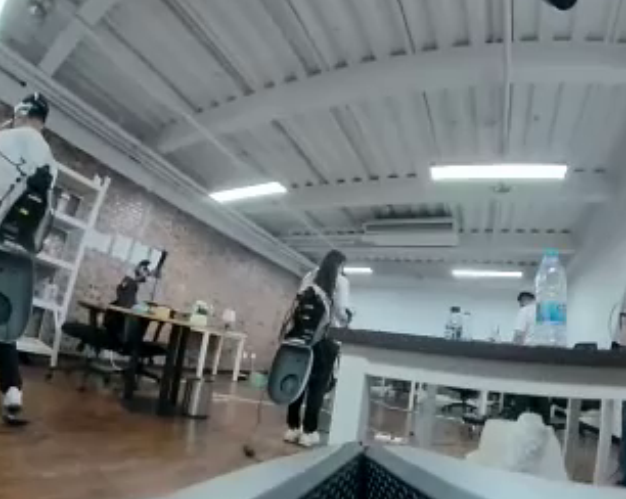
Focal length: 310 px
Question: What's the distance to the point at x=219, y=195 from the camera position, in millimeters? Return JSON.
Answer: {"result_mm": 3896}

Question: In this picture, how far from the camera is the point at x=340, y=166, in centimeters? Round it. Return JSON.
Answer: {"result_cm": 389}

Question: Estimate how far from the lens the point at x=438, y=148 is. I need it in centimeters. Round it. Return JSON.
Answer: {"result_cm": 310}

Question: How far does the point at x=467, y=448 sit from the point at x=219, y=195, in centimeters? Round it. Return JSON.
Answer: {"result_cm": 388}

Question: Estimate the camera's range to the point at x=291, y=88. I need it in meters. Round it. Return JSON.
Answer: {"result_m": 2.67}

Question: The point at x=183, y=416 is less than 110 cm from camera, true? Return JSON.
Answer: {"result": false}

